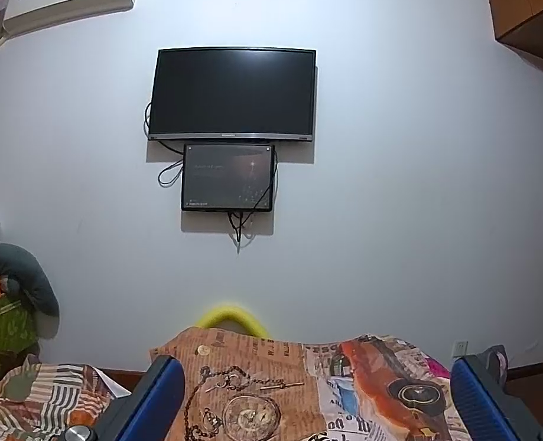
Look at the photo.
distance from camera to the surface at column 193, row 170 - 151.9 centimetres.
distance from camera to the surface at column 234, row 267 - 160.8 centimetres.
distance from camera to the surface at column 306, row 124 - 154.6 centimetres.
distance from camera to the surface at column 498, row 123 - 164.2 centimetres.
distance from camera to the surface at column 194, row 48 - 150.8 centimetres.
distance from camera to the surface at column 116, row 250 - 157.9 centimetres.
